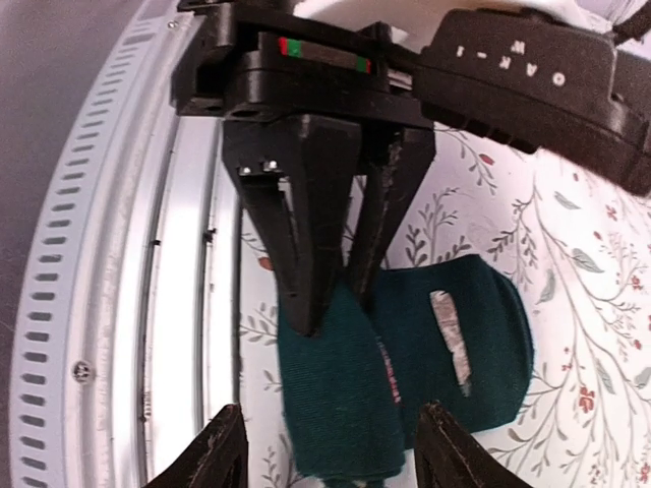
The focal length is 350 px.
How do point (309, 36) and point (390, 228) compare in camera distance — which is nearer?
point (309, 36)

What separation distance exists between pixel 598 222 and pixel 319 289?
8.66 inches

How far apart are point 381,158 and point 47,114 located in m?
0.260

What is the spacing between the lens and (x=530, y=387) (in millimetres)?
147

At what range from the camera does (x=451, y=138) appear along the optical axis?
0.698 feet

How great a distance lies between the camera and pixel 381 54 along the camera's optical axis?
97 millimetres

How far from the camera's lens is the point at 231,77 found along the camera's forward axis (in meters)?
0.079

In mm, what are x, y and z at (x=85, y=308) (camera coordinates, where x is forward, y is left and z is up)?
(142, 121, -33)

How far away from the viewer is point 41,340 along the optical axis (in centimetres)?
13.1

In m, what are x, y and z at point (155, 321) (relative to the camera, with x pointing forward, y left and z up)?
(0.147, 0.081, -0.038)

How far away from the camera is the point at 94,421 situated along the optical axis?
0.395 feet

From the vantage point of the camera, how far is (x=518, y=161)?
0.698ft

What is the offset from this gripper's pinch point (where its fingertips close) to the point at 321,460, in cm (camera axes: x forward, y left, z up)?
(0.9, 0.3, -2.2)

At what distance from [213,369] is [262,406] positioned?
2.7cm

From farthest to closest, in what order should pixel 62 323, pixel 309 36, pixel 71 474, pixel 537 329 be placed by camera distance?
pixel 537 329
pixel 62 323
pixel 71 474
pixel 309 36

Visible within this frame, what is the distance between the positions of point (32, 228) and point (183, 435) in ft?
0.495

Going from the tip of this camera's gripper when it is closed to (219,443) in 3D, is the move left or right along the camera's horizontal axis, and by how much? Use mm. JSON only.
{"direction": "left", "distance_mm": 27}

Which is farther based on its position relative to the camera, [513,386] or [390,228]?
[513,386]

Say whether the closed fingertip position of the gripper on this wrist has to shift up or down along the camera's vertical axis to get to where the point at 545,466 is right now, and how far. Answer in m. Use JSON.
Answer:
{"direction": "down", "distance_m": 0.064}

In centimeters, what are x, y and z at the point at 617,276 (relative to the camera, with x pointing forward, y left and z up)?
(18.2, -20.2, -2.4)

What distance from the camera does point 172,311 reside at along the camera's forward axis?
150 mm

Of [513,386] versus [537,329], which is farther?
[537,329]

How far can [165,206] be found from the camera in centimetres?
17.3

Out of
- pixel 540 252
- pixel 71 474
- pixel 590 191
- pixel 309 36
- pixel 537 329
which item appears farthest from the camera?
pixel 590 191

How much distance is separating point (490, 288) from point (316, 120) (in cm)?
12.2

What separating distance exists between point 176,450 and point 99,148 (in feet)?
0.596

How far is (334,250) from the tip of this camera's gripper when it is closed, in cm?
5.2
